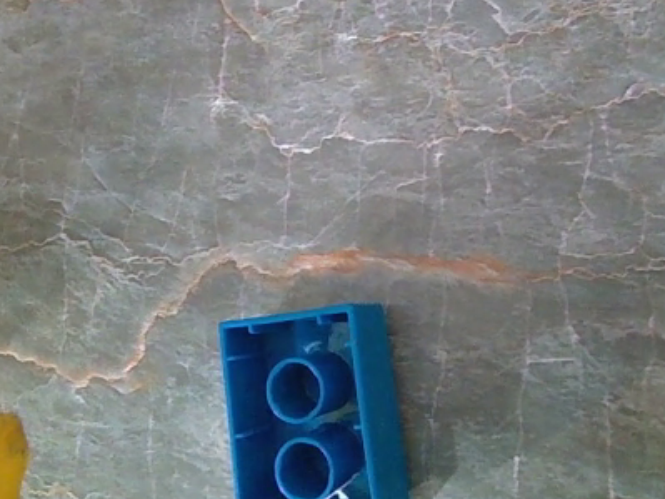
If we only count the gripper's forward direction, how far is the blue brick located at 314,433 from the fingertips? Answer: 0.031 metres
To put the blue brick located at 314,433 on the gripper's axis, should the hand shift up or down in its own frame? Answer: Down
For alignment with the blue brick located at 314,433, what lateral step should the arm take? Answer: Left by 0.009 metres
